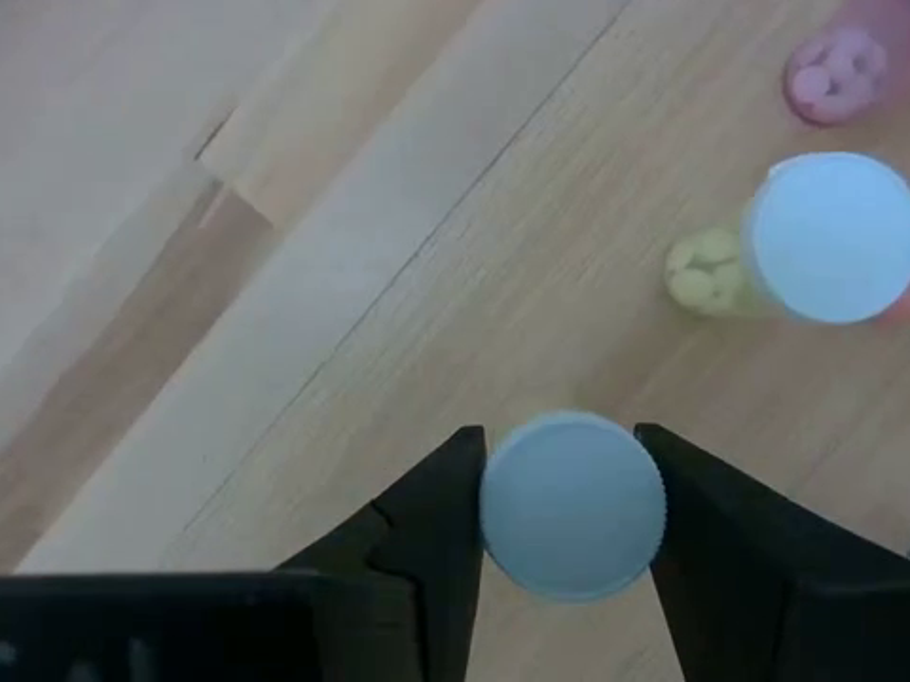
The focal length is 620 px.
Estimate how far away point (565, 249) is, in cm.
16.2
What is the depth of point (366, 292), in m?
0.202
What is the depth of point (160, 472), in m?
0.203
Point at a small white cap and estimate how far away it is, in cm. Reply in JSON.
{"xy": [569, 485], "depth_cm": 8.8}
